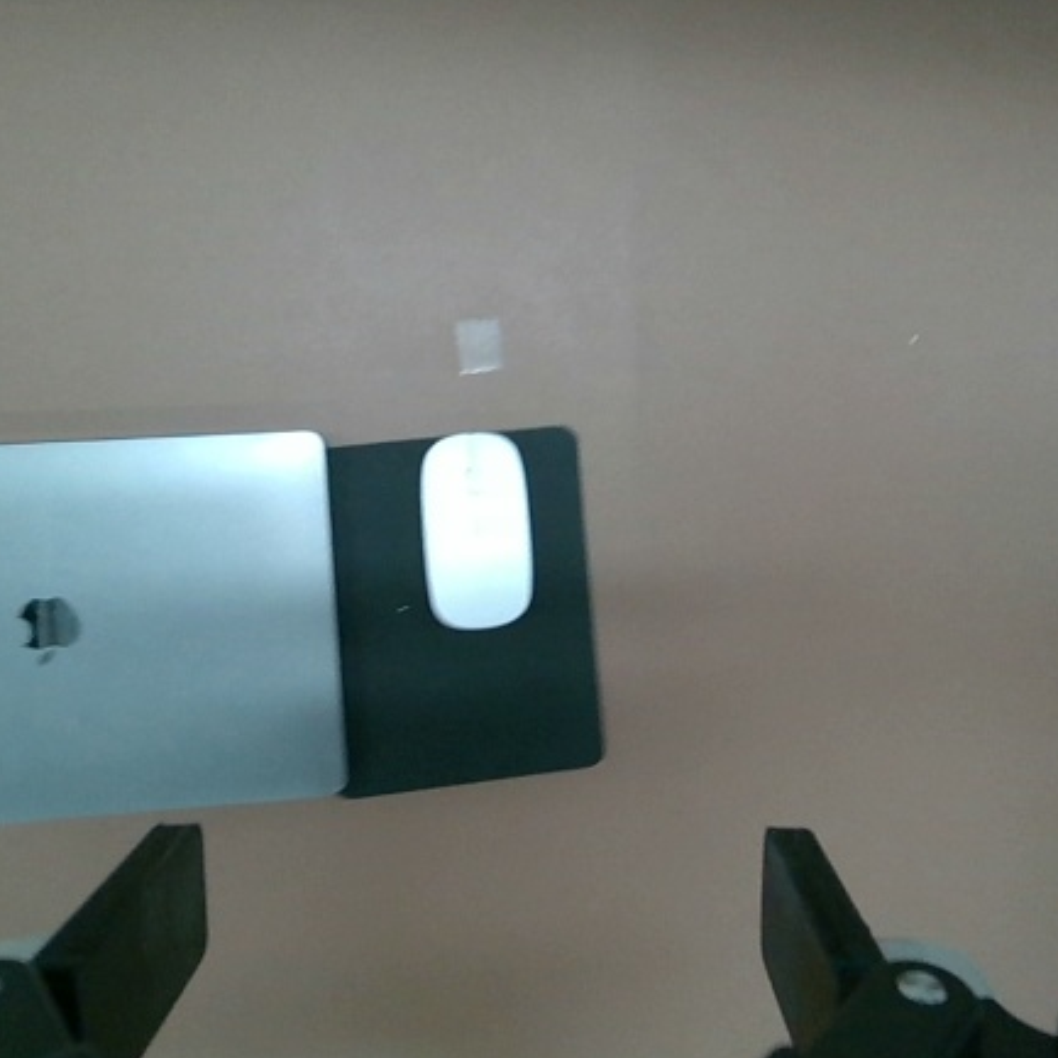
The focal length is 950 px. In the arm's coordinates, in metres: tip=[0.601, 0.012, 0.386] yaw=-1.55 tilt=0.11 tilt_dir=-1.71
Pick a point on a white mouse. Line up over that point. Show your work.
White mouse: at (475, 475)
Going straight down, the gripper lands at: (454, 530)
Gap right in the picture ≈ 0.013 m
Gap up in the picture ≈ 0.032 m
Picture right, in the arm's axes = (cos(yaw), sin(yaw)) = (cos(-1.55), sin(-1.55)) = (0.021, -1.000)
Picture up, in the arm's axes = (-sin(yaw), cos(yaw)) = (1.000, 0.021)
Move = gap right × picture right + gap up × picture up = 0.013 × (0.021, -1.000) + 0.032 × (1.000, 0.021) = (0.032, -0.012) m
Goal = tip + move = (0.601, 0.012) + (0.032, -0.012) = (0.633, 0.000) m
Length of the move = √(0.032² + (-0.012)²) = 0.034 m
Lined up to begin with (within 0.02 m)? 0.034 ≥ 0.02, so no
